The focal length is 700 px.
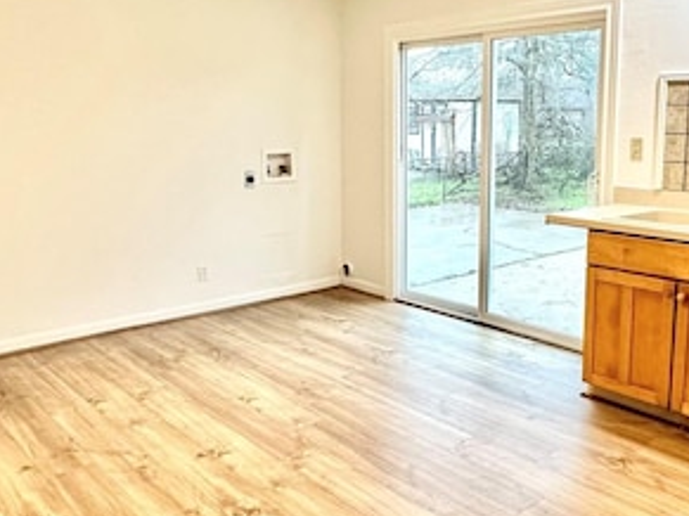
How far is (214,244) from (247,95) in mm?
1085

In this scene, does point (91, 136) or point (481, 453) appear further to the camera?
point (91, 136)

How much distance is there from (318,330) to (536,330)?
1.40 m

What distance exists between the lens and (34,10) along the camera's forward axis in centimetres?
405

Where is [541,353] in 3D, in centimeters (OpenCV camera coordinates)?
(117, 56, 406)

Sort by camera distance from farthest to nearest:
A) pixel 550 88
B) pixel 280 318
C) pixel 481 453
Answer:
pixel 280 318
pixel 550 88
pixel 481 453

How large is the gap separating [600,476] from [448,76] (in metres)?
2.98

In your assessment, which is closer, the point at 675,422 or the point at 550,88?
the point at 675,422

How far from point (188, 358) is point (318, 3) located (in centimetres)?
284

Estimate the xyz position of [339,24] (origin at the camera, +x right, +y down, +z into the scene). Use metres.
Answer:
(-0.02, -1.84, 5.40)

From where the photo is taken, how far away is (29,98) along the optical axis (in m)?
4.12

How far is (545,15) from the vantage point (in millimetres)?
3938

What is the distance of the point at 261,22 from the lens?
16.3 feet

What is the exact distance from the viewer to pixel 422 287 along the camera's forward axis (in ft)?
17.3

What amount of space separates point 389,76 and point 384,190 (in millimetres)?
839

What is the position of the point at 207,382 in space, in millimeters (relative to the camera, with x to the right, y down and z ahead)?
(-711, 647, 3774)

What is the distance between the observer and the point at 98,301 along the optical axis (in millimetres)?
4573

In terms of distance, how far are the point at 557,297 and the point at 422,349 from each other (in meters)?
0.93

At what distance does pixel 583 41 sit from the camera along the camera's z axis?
3.84 metres

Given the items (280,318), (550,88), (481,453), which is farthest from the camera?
(280,318)

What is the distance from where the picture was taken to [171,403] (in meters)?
3.51

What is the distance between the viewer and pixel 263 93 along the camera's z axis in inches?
199

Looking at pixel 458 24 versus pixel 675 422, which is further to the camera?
pixel 458 24
